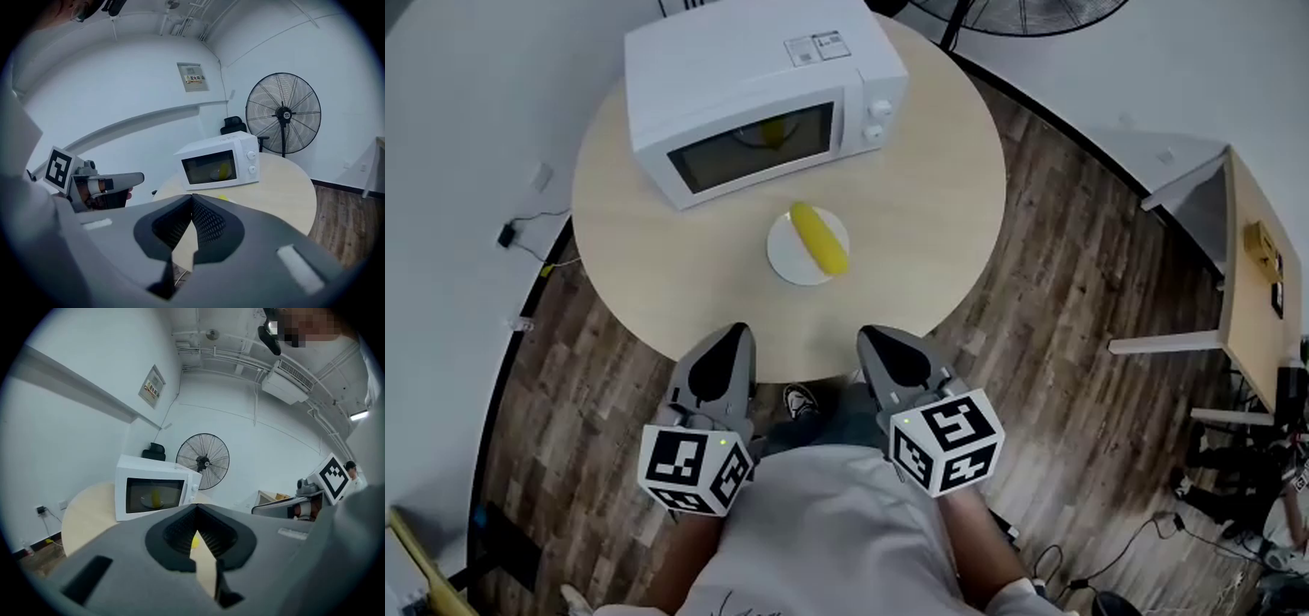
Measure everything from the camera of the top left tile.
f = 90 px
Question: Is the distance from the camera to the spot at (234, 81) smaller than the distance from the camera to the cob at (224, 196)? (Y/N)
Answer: N

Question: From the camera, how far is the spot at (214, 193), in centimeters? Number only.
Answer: 46.5

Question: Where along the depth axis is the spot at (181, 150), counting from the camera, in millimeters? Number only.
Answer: 545

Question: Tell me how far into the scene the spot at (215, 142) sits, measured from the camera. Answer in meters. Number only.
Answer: 0.488

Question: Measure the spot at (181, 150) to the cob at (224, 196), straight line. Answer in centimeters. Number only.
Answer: 34.4

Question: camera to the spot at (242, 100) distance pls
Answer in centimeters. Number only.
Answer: 135.9

